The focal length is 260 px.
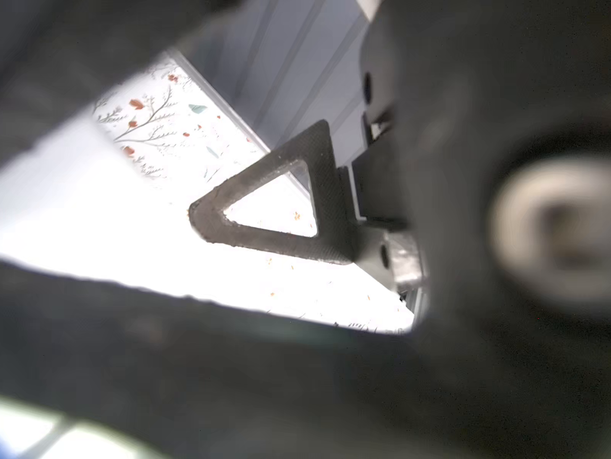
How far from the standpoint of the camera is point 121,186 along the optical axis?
288 mm

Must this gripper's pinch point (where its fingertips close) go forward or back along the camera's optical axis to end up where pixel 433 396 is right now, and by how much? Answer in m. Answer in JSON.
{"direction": "back", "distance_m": 0.066}

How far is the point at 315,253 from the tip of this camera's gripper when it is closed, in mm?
53

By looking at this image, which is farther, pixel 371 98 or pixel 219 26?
pixel 219 26

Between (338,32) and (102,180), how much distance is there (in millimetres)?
335

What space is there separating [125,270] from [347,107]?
0.349 meters

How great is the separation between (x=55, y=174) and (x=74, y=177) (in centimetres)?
1.4

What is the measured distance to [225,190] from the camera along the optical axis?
0.124m

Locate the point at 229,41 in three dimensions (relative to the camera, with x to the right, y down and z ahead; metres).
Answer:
(-0.125, -0.289, 0.425)

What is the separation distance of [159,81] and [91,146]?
14.6 cm

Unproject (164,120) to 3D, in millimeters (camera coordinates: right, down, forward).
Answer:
(-191, -139, 354)

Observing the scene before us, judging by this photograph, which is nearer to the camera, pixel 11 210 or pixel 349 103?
pixel 11 210

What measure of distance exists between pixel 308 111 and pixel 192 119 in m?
0.180

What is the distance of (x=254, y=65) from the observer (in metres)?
0.427

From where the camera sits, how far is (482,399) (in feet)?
0.093

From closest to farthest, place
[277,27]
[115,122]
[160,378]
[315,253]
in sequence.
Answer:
[160,378] → [315,253] → [115,122] → [277,27]

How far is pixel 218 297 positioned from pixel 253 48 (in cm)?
36.2

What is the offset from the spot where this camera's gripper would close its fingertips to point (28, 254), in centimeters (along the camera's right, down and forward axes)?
(-23.9, -3.1, 13.1)

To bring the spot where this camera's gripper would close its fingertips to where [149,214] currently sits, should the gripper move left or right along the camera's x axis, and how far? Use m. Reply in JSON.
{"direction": "left", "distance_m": 0.176}

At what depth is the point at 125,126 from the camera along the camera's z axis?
1.047 feet

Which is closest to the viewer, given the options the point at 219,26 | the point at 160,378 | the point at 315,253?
the point at 160,378

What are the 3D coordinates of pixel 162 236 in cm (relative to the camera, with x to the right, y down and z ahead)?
(-16.0, 0.7, 29.1)

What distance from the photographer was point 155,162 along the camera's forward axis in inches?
12.65

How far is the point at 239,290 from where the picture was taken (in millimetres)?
313

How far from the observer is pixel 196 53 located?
0.469 meters

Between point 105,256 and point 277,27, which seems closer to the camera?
point 105,256

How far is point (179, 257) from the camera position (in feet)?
0.953
